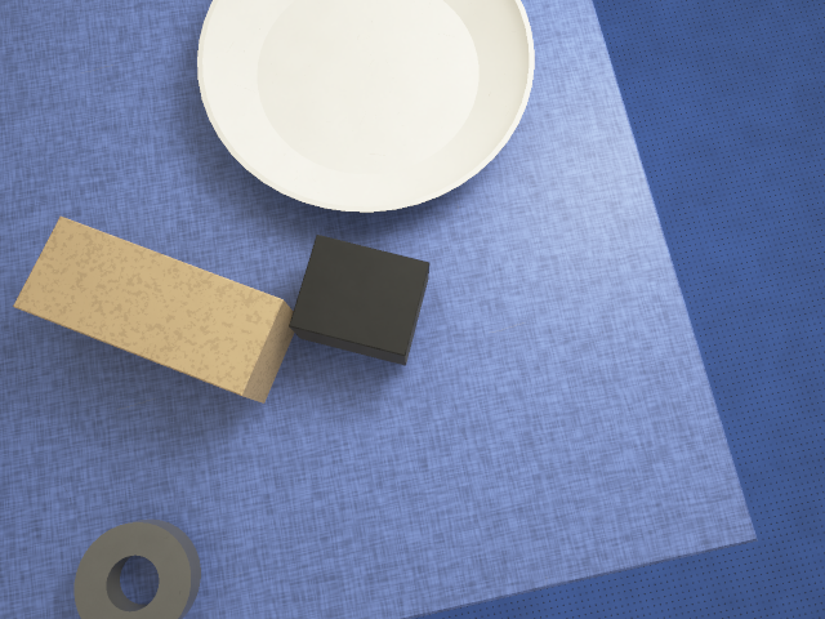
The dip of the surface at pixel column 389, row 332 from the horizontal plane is 0°.
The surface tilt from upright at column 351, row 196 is 55°.
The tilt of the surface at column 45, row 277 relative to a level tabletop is 0°.
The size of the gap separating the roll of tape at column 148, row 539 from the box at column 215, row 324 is 0.092 m.
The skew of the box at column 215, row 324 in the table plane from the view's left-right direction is 21°.
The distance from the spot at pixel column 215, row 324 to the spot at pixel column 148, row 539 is 0.141 m.
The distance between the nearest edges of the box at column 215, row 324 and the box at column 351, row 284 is 0.004 m.
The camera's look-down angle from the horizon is 78°.
